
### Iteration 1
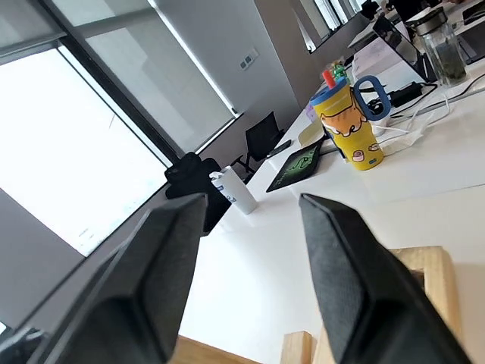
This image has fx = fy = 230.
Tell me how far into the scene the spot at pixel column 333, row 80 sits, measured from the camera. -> Maybe 449 millimetres.

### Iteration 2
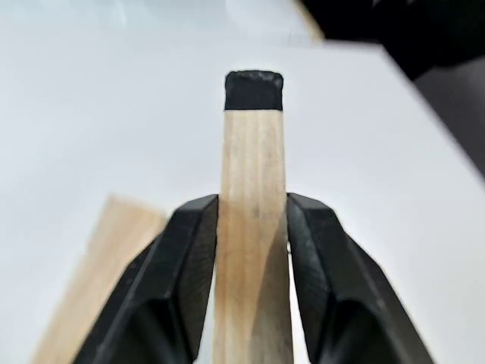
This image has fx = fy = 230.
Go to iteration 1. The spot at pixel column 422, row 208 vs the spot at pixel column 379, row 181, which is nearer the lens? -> It's the spot at pixel column 422, row 208.
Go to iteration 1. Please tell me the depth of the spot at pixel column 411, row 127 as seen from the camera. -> 510 millimetres from the camera.

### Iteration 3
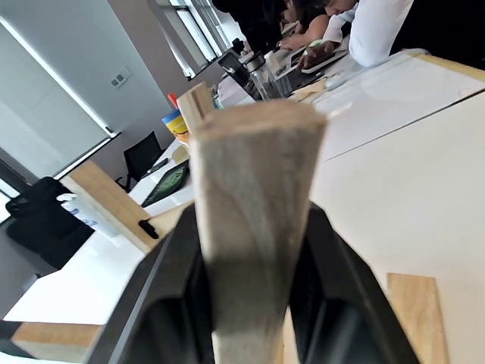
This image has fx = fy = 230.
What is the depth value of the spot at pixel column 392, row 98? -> It's about 445 millimetres away.
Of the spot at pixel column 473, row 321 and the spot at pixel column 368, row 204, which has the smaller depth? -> The spot at pixel column 473, row 321 is closest.
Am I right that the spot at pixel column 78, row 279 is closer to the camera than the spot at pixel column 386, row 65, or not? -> No.

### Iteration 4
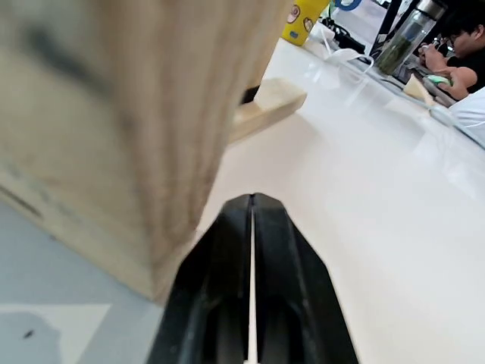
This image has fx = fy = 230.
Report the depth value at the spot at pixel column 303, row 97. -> Its depth is about 270 millimetres.
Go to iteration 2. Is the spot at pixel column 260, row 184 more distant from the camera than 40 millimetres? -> Yes.
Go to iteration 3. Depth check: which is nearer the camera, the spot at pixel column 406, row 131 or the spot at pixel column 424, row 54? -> Pretty sure it's the spot at pixel column 406, row 131.
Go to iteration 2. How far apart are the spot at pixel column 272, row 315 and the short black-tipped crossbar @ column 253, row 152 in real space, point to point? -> ~66 millimetres
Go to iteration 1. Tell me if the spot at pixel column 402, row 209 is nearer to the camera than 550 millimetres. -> Yes.
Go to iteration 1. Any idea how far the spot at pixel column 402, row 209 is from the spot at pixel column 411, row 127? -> Roughly 254 millimetres in a straight line.
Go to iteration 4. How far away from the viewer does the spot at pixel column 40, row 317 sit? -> The spot at pixel column 40, row 317 sits about 83 millimetres away.
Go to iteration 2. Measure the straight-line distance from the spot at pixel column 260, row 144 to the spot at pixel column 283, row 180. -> It comes to 20 millimetres.
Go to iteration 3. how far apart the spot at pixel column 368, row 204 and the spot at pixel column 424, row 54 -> approx 445 millimetres
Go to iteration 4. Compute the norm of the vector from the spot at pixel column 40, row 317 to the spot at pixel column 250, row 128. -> Looks like 177 millimetres.
